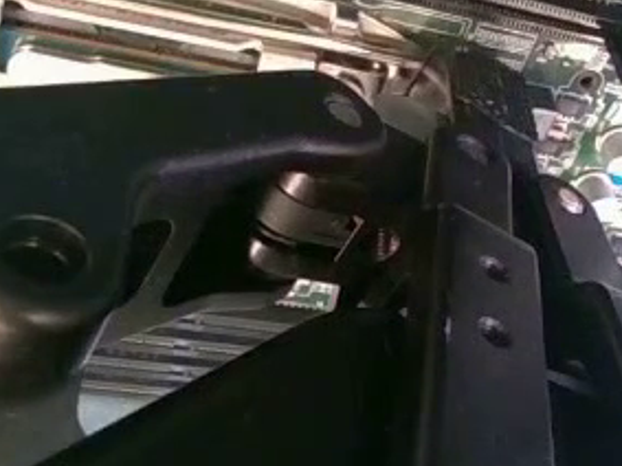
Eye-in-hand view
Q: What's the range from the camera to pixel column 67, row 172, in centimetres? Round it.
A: approx. 8 cm
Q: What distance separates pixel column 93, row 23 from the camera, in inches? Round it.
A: approx. 6 in
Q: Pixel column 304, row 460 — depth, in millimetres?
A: approx. 72 mm
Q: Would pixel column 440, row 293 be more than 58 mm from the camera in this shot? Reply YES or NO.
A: YES
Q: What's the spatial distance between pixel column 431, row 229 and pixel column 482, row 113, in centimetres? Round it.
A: approx. 4 cm
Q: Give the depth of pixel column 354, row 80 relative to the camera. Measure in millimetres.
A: approx. 149 mm
